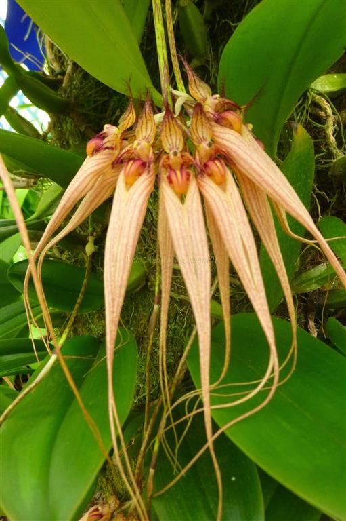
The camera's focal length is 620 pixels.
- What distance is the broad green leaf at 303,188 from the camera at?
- 281mm.
